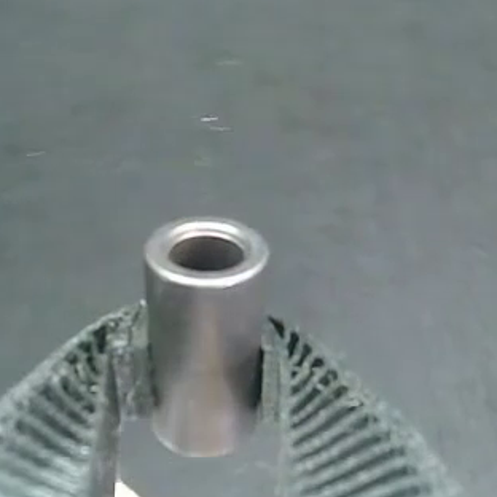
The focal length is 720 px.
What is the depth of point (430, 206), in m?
0.25
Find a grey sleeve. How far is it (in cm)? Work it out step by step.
Position in the image: (204, 325)
Opposite edges: (148, 336), (260, 336)
Size in the image = 260 - 148 = 112 px
Real size ~ 1.8 cm
Distance from the camera = focal length * real size / size in the image = 720 * 1.8 / 112 = 11.6 cm
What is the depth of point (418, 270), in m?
0.25
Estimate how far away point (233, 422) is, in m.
0.12
